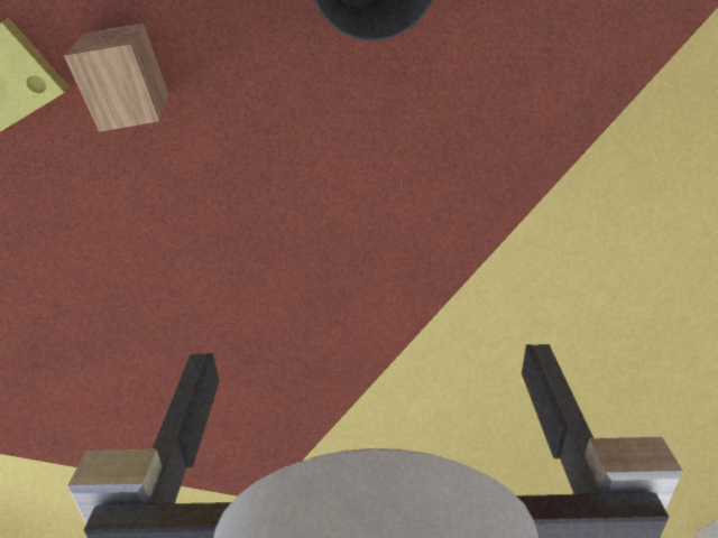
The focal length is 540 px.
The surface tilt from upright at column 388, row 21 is 4 degrees.
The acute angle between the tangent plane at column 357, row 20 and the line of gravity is 5 degrees.
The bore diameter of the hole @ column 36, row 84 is 13 mm.
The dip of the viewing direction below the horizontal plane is 51 degrees.
